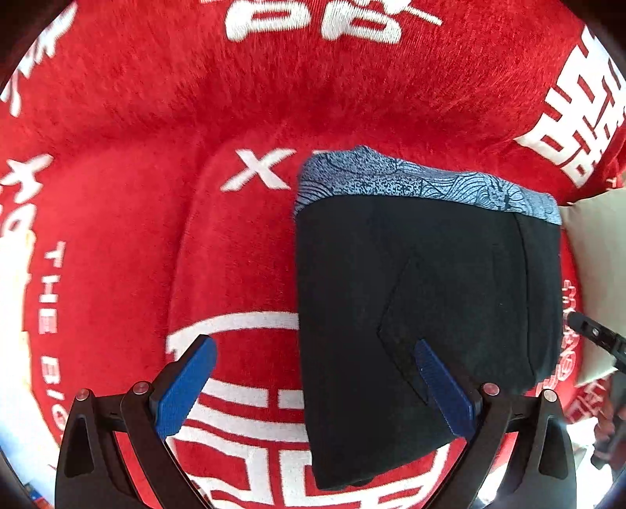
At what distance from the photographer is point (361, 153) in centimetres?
14.6

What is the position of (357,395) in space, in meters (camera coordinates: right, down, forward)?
(0.022, 0.066, 0.111)

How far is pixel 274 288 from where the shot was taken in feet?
0.602

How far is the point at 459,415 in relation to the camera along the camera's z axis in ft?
0.201

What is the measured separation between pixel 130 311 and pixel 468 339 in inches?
10.52

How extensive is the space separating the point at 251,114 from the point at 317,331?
0.208 m

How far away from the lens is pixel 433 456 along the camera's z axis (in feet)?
0.510

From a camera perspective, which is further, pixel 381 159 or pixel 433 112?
pixel 433 112

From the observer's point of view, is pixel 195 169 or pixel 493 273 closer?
pixel 493 273

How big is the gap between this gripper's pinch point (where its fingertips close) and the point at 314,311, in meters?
0.011

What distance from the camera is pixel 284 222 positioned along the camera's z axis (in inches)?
7.84

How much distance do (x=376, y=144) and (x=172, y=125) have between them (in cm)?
22.0

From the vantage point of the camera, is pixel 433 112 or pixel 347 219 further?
pixel 433 112

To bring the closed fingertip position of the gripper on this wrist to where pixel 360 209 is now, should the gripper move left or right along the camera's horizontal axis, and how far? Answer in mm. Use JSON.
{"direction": "right", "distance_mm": 26}

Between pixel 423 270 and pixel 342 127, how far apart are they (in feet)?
0.568

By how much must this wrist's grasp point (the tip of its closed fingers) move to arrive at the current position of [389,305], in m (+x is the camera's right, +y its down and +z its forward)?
(0.040, -0.014, -0.004)

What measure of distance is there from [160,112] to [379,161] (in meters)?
0.214

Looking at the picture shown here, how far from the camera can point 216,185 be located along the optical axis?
0.215 meters

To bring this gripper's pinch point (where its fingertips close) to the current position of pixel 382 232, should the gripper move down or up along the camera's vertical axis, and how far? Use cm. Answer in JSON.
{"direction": "up", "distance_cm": 5.5}

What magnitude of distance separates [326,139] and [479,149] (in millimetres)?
203

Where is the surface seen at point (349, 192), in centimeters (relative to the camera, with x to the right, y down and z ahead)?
(2.0, -4.4, 13.7)

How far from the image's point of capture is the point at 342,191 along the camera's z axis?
138mm

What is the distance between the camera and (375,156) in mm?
145

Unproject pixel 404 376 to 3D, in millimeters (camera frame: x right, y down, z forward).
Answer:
(47, 58, 113)

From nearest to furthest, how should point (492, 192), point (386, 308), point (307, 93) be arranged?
point (386, 308)
point (492, 192)
point (307, 93)

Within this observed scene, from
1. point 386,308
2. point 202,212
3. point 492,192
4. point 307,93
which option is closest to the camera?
point 386,308

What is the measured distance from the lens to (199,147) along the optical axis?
0.714ft
